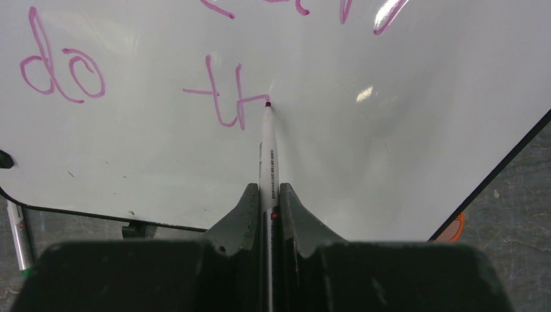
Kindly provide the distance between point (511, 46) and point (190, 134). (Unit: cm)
20.1 centimetres
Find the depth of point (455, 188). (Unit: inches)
8.7 inches
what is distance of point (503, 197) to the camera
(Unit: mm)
342 millimetres
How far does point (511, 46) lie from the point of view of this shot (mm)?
150 millimetres
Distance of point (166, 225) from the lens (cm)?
28.3 centimetres
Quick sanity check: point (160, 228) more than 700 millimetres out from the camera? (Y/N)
N
